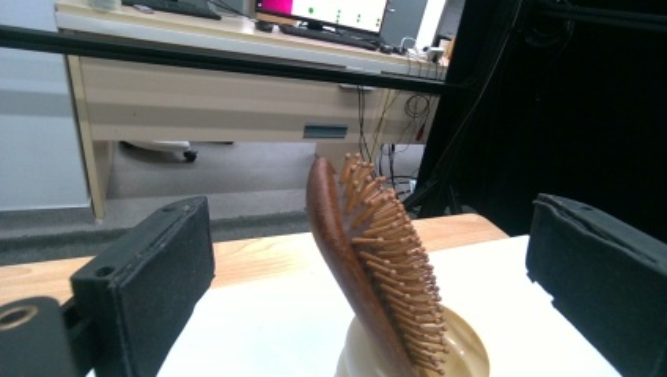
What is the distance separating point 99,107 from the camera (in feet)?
3.746

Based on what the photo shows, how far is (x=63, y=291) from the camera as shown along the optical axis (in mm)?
327

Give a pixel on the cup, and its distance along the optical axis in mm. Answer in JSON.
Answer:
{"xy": [463, 357], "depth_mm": 230}

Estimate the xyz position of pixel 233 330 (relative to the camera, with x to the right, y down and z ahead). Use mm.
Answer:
(-92, 130, 311)

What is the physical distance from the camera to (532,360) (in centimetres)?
34.8

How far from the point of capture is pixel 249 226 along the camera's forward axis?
1466 mm

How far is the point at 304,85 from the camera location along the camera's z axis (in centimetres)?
138.5

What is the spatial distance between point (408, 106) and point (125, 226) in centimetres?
132.9

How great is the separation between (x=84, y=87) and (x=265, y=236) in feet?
2.678

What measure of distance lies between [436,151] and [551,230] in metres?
1.453

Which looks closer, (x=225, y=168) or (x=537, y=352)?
(x=537, y=352)

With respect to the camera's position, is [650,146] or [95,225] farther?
[95,225]

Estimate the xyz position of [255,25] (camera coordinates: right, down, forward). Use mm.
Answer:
(-317, -657, 1369)

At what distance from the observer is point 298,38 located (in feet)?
4.562

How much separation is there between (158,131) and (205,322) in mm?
1141

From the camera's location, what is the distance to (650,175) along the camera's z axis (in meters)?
1.016

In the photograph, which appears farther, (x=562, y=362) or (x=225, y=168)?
(x=225, y=168)

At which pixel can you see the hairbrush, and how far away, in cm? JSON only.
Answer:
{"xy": [370, 259], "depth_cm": 13.9}

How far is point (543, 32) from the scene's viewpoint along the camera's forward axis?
121.8 cm
